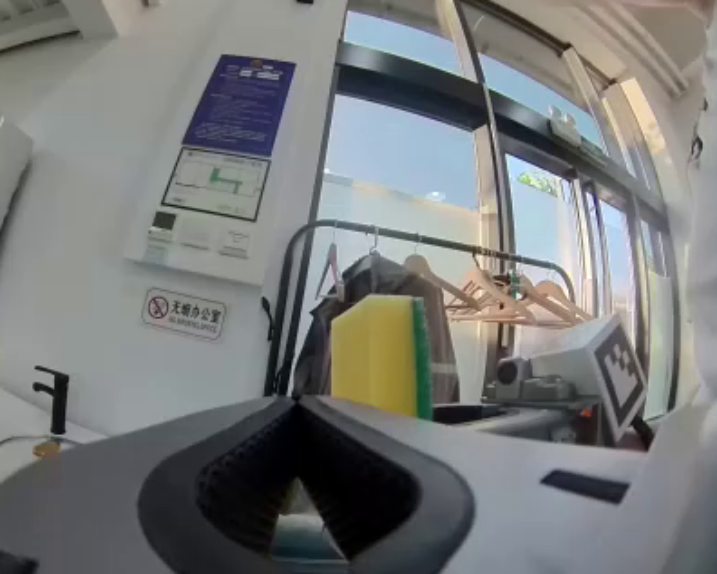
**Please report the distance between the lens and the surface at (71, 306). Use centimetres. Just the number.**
57.3

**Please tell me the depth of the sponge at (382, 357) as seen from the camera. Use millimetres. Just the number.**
130

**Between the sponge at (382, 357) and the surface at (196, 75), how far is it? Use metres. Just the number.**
1.192

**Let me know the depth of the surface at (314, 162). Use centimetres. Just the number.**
81.8

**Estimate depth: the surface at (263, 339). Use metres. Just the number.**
0.720

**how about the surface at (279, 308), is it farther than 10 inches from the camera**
yes

